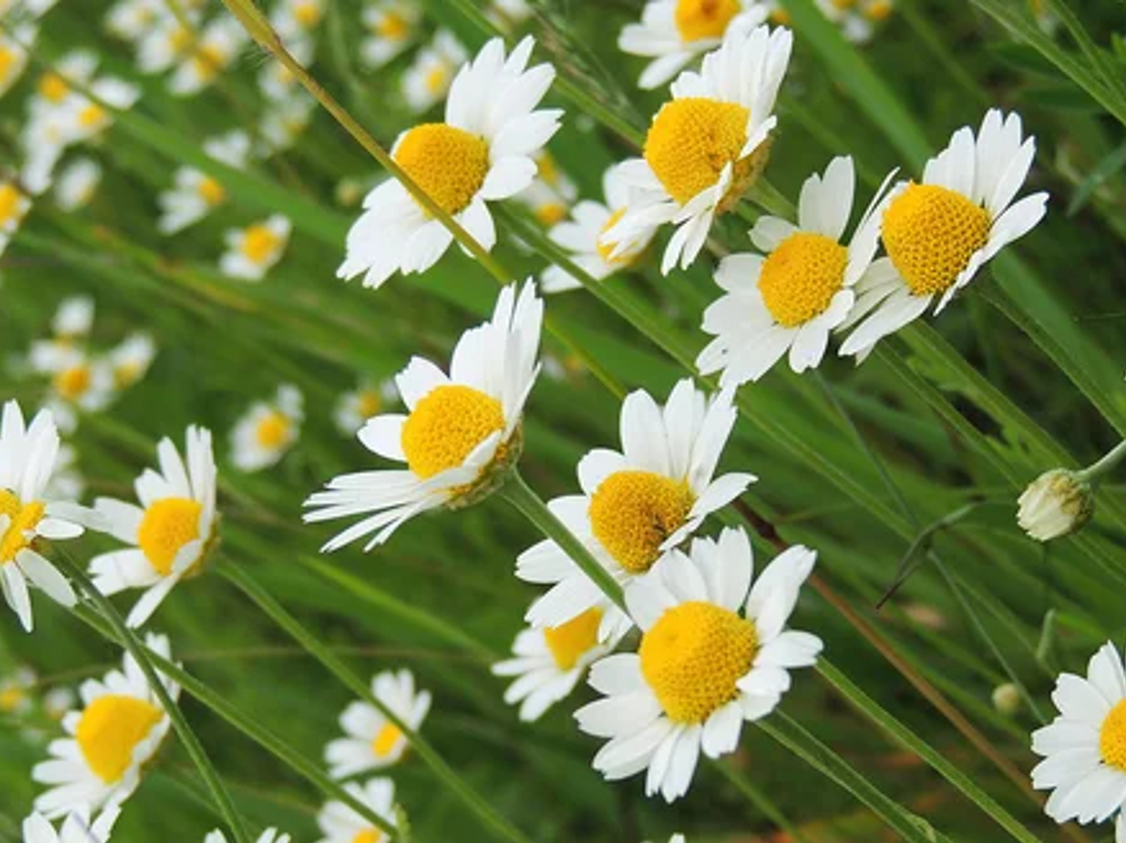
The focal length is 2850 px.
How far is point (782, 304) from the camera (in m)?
0.36
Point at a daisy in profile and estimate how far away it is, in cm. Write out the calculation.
Location: (697, 661)
Endpoints: (613, 780), (790, 548)
Apparent size = √((790 − 613)² + (780 − 548)²) = 292 px
Actual size ≈ 3.5 cm
Distance from the camera = focal length × actual size ÷ apparent size = 2850 × 3.5 ÷ 292 = 34.2 cm
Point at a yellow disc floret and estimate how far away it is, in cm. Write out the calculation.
Location: (695, 659)
Endpoints: (667, 715), (726, 610)
Apparent size = √((726 − 667)² + (715 − 610)²) = 120 px
Actual size ≈ 1.4 cm
Distance from the camera = focal length × actual size ÷ apparent size = 2850 × 1.4 ÷ 120 = 33.2 cm
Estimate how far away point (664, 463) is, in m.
0.36
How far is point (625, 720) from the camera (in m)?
0.34
